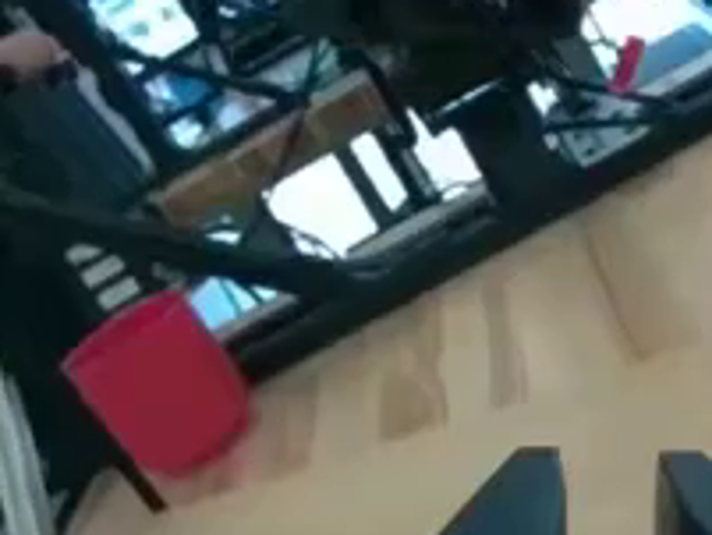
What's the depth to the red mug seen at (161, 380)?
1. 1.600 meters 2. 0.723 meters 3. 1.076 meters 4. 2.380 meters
2
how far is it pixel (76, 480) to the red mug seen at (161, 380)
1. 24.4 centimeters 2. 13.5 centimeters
2
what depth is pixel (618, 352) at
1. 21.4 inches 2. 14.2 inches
1
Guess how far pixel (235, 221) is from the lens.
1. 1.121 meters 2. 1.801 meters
2
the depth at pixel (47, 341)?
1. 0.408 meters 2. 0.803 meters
2
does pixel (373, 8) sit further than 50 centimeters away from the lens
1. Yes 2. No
1
